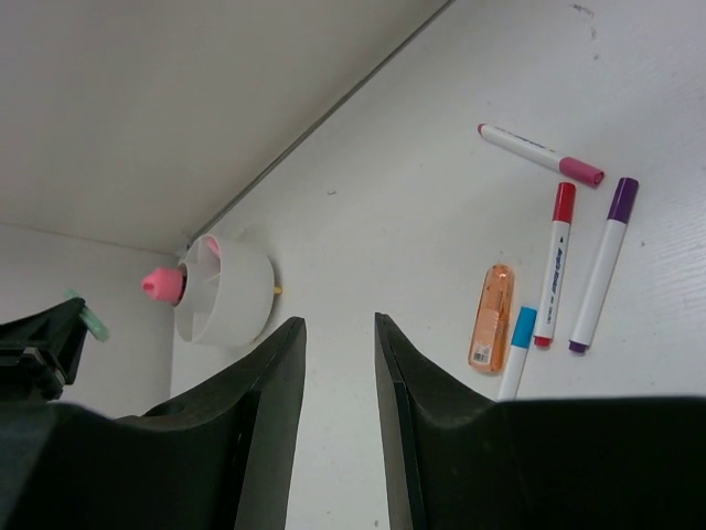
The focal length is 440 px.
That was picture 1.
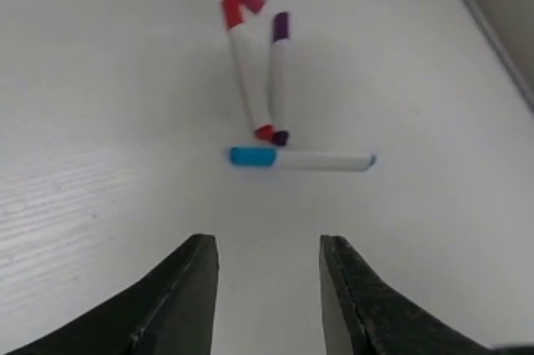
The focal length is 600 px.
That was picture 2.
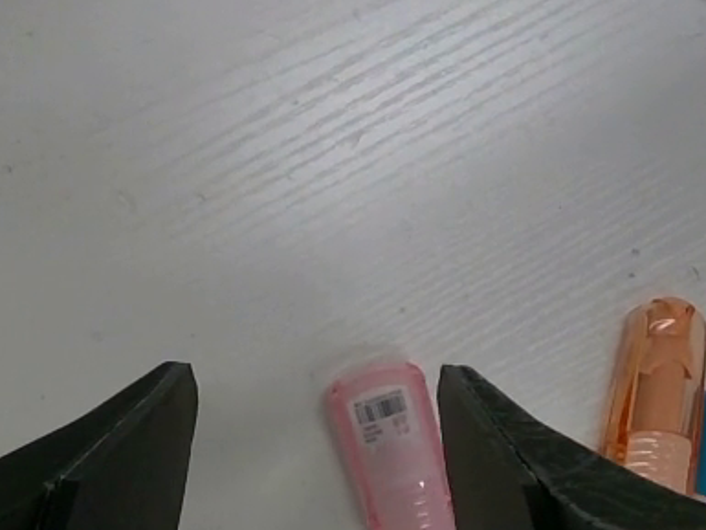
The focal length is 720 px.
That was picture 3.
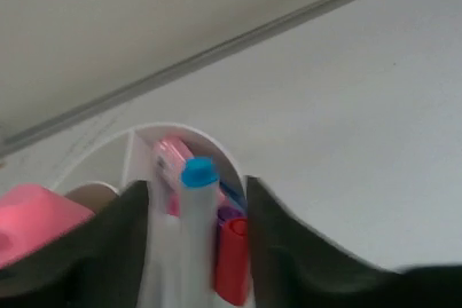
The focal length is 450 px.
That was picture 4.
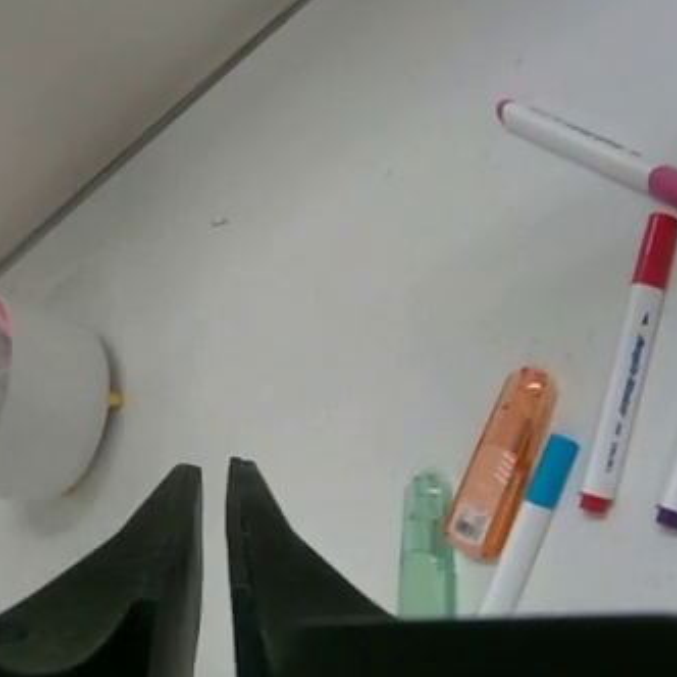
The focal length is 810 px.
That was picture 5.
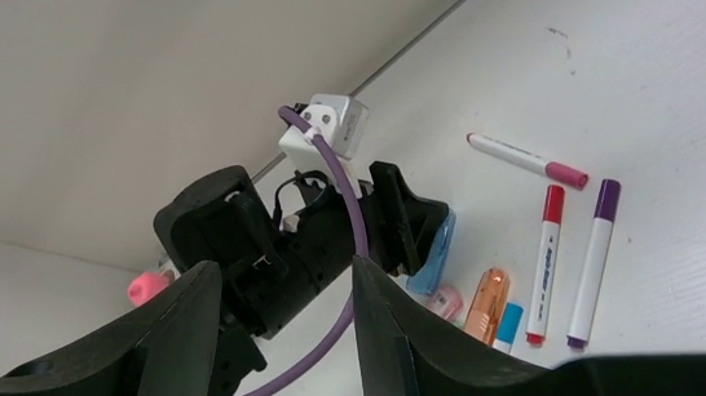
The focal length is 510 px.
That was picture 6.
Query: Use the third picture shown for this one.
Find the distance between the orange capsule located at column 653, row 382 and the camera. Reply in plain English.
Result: It's about 19.7 centimeters away.
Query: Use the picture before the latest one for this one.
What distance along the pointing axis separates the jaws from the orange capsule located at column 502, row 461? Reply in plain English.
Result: Around 11.1 centimeters forward.
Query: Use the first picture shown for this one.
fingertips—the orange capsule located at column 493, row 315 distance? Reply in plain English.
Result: Around 22.2 centimeters, I'd say.
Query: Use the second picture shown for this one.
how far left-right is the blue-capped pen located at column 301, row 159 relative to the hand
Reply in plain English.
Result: Roughly 1.5 centimeters right.
